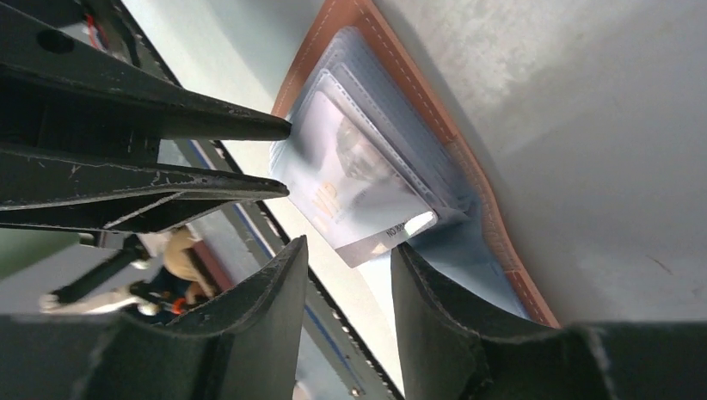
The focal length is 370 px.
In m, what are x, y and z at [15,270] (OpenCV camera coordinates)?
(-1.618, 0.338, 1.752)

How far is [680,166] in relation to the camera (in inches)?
2.81

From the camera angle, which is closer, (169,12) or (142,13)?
(169,12)

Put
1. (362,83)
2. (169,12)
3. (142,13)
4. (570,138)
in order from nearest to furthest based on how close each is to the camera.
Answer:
(570,138), (362,83), (169,12), (142,13)

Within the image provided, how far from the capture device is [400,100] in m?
0.11

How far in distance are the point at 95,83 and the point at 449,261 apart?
0.13 metres

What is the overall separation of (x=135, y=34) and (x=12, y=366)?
36.5cm

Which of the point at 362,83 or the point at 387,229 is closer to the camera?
the point at 362,83

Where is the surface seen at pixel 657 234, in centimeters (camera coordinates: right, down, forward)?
(6.7, 0.8, 8.1)

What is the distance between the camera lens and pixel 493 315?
0.08m

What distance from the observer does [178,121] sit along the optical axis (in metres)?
0.14

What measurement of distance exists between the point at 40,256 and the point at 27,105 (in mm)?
2209

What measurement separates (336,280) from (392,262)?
128mm

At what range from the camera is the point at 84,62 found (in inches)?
4.79

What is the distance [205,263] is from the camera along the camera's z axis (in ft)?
2.26

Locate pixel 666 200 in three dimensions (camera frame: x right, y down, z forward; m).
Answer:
(0.065, 0.000, 0.076)

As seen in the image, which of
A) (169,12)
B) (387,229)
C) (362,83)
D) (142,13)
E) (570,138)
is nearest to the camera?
(570,138)

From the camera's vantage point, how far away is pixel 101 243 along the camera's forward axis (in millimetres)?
169

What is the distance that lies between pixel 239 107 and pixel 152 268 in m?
1.07

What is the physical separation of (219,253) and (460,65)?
0.58 metres

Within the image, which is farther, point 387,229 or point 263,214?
point 263,214

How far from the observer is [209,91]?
255mm

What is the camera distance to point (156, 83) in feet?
0.42
